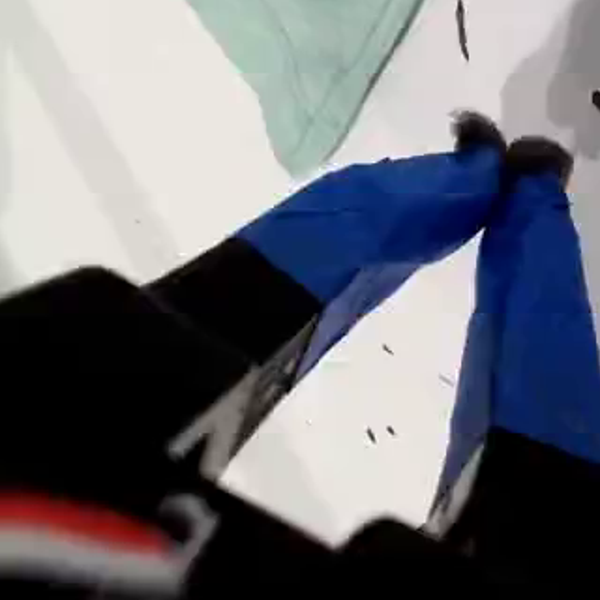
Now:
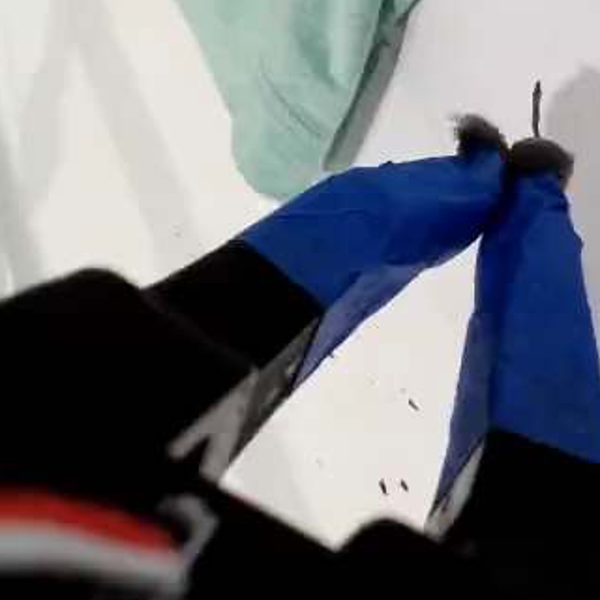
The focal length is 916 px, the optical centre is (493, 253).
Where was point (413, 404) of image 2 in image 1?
[385, 349]
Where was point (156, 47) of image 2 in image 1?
[90, 34]
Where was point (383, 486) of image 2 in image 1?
[370, 434]
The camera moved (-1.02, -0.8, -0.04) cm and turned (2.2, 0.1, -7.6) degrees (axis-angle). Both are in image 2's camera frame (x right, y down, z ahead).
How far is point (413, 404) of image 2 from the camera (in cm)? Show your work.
Match in image 1: (385, 349)
Lens distortion: small
Corrected for the turn = (385, 349) rotated by (-2.2, -0.1, 7.6) degrees = (369, 369)
Shift in x = 369 - 413 = -44 px
Pixels from centre = 369 - 493 = -124 px
Depth = (focal length · move right - pixels from centre · move ahead) / shift = (916 · (-1.02) - (-124) · (-0.04)) / (-44) = (-934.32 - 4.96) / (-44) = -939.28 / (-44) = 21.3 cm
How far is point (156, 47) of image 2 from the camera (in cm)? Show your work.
Match in image 1: (90, 34)
Lens distortion: small
Corrected for the turn = (90, 34) rotated by (-2.2, -0.1, 7.6) degrees = (122, 20)
Shift in x = 122 - 156 = -34 px
Pixels from centre = 122 - 493 = -371 px
Depth = (focal length · move right - pixels from centre · move ahead) / shift = (916 · (-1.02) - (-371) · (-0.04)) / (-34) = (-934.32 - 14.84) / (-34) = -949.16 / (-34) = 27.9 cm
